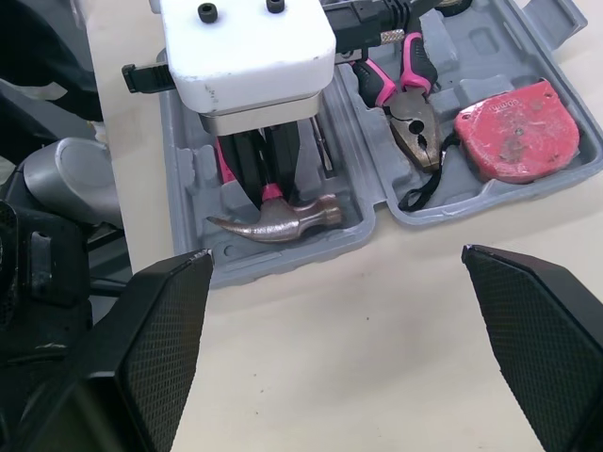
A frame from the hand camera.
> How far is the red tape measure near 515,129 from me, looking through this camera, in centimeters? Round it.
Around 21 cm.
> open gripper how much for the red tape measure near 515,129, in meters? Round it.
Around 0.06 m.
